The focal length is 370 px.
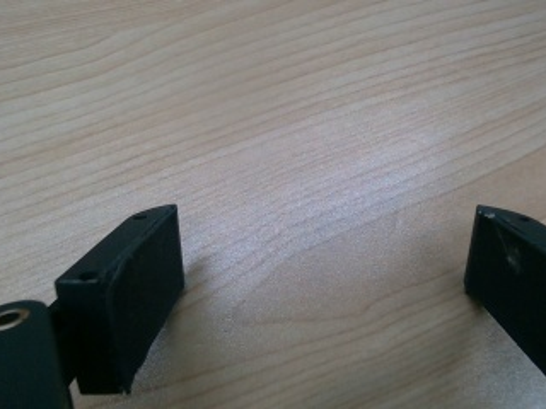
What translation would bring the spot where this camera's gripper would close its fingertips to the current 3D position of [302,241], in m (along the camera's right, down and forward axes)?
(-0.005, 0.004, 0.002)

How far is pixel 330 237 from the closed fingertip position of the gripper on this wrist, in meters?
0.005

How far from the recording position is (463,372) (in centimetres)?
9.7

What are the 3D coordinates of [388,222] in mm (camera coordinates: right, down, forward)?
(37, 6, 117)

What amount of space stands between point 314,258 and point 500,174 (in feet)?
0.238

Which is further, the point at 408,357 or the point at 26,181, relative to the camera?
the point at 26,181

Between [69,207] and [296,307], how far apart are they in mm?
80

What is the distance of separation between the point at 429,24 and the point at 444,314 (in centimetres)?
12.9

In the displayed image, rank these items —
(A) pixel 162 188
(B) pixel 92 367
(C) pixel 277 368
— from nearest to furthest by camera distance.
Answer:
(B) pixel 92 367, (C) pixel 277 368, (A) pixel 162 188

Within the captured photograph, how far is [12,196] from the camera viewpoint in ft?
0.408

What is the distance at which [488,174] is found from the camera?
125mm

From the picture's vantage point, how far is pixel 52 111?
14.2cm

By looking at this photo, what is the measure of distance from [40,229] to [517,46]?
0.198 meters

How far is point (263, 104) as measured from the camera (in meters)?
0.142

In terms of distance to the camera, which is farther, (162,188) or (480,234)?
(162,188)

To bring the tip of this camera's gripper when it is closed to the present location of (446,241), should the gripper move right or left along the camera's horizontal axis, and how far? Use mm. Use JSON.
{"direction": "right", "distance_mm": 41}

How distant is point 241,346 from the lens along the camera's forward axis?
10.1 centimetres

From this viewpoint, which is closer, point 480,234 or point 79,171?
point 480,234

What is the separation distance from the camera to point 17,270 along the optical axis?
0.112 meters

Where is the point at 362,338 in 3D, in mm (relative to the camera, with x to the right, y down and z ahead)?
(25, 37, 101)

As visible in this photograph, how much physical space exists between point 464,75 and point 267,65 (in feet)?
0.265

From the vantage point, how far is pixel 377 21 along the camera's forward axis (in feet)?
0.539

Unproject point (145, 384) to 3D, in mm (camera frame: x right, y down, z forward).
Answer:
(-33, 47, 97)

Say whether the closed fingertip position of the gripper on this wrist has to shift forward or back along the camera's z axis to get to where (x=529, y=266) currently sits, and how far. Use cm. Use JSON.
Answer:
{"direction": "back", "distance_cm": 4.2}

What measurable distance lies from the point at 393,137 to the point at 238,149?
0.056 m

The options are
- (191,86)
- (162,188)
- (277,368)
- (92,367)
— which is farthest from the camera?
(191,86)

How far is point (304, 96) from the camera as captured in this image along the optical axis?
0.471 feet
